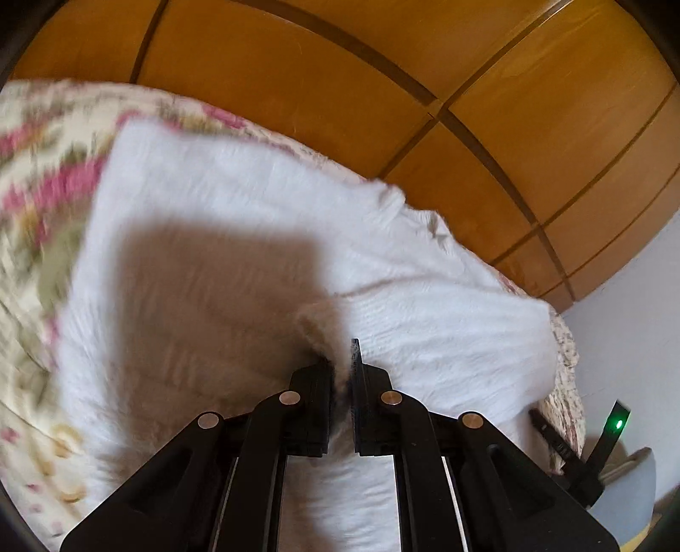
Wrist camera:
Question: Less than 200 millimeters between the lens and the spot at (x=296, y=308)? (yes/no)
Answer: Yes.

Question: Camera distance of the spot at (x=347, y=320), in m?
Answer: 0.127 meters from the camera.

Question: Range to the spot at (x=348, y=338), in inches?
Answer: That's 4.8 inches.

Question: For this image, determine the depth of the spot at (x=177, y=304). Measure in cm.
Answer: It's roughly 8.5 centimeters from the lens.

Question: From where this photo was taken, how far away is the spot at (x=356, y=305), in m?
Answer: Maybe 0.136 meters.

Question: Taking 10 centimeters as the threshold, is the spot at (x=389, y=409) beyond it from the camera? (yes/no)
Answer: No.

